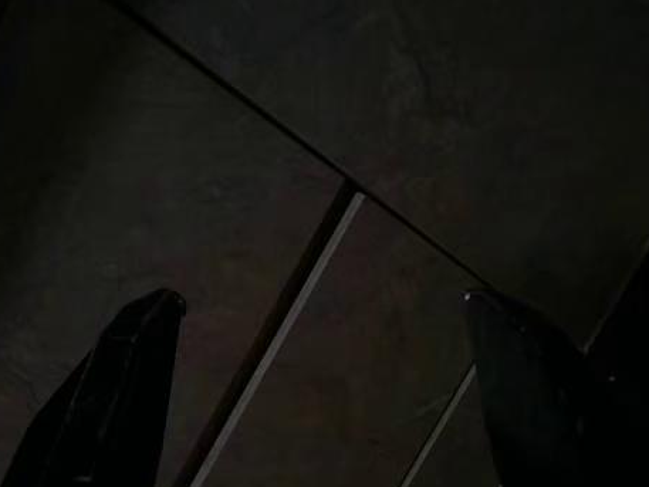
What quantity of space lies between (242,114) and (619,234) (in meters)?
0.474

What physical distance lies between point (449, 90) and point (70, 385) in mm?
312

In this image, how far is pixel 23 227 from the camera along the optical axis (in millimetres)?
239

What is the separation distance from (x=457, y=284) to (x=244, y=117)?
0.223 metres

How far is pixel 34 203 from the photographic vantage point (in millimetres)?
238

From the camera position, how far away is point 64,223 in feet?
0.815

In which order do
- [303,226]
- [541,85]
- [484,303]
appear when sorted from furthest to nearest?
1. [541,85]
2. [303,226]
3. [484,303]

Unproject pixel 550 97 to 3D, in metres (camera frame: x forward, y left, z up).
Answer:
(0.416, -0.155, 0.101)

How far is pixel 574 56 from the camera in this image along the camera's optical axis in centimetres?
41.5

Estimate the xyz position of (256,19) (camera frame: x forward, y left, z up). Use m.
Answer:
(0.261, 0.031, 0.101)

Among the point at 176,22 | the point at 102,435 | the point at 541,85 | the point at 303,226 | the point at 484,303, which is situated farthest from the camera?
the point at 541,85

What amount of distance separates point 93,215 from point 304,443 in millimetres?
224

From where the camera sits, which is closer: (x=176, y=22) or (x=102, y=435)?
(x=102, y=435)

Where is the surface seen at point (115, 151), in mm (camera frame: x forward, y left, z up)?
(249, 91, 40)

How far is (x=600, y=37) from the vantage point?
1.405 feet

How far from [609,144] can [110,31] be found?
0.424 metres

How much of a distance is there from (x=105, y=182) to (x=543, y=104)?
0.989 feet

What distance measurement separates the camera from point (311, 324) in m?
0.357

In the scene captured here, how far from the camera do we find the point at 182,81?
0.255 metres

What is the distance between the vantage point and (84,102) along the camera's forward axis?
0.234 meters

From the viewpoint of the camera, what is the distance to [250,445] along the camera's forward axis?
14.42 inches

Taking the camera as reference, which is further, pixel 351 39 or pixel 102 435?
pixel 351 39
